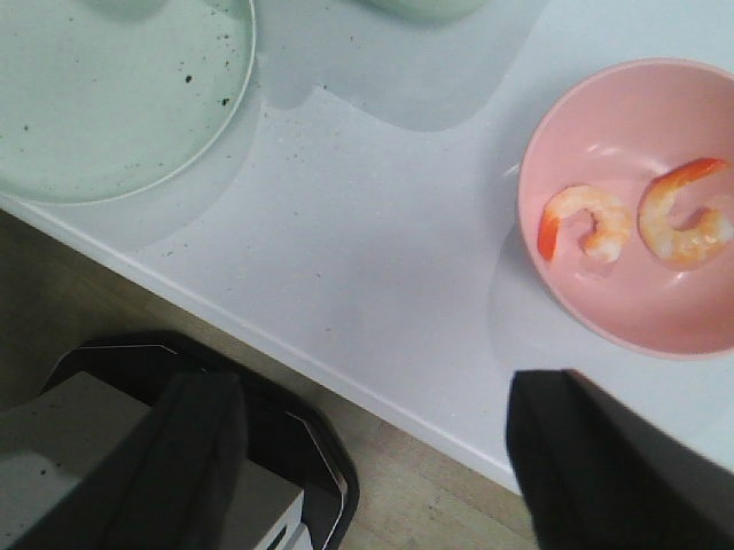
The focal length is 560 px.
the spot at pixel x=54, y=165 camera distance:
11.6 inches.
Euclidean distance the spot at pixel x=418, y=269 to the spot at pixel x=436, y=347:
1.6 inches.
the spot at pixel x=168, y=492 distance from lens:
3.0 inches.
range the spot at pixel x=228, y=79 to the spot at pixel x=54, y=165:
4.0 inches.
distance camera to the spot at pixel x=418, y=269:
11.5 inches.
